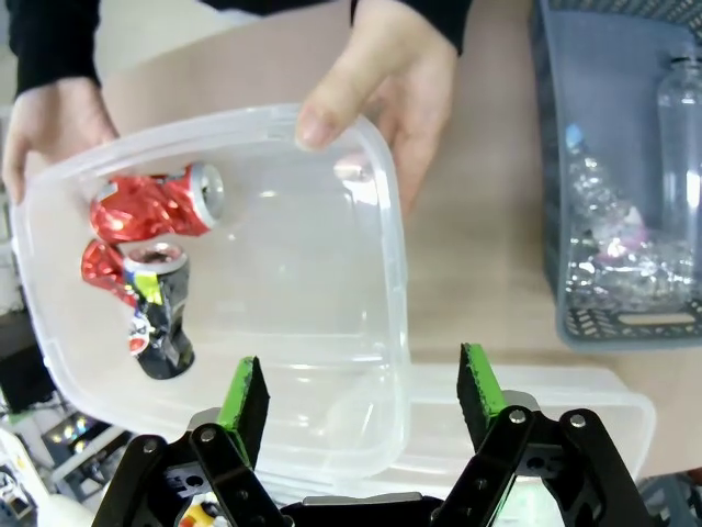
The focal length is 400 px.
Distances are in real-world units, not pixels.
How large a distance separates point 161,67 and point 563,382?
2.036 ft

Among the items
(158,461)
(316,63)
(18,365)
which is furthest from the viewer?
(18,365)

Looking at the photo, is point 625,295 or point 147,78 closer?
point 625,295

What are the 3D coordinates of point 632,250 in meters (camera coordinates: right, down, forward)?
(0.261, -0.019, 0.312)

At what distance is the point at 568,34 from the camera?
12.03 inches

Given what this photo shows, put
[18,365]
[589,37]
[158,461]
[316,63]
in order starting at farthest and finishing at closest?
[18,365]
[316,63]
[589,37]
[158,461]

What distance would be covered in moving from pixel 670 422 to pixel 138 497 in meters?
0.556

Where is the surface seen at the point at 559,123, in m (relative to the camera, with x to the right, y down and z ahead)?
(0.138, -0.100, 0.232)

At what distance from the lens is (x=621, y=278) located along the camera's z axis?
12.46 inches

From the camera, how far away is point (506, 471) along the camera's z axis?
8.1cm

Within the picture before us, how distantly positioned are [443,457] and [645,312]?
0.299 metres

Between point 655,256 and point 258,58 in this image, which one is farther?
point 258,58

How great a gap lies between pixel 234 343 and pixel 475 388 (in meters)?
0.319

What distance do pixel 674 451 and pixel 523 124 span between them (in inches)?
18.50

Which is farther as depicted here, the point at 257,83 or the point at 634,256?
the point at 257,83

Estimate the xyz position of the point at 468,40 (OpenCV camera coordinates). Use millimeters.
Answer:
(112, -230, 339)

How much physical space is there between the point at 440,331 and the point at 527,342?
96 millimetres

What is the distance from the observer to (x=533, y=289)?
0.382 meters

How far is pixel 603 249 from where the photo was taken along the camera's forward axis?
329 mm

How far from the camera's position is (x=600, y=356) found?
376 mm

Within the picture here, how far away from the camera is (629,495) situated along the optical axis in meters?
0.065

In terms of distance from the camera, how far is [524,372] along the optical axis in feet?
1.313

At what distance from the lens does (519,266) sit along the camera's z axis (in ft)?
1.249
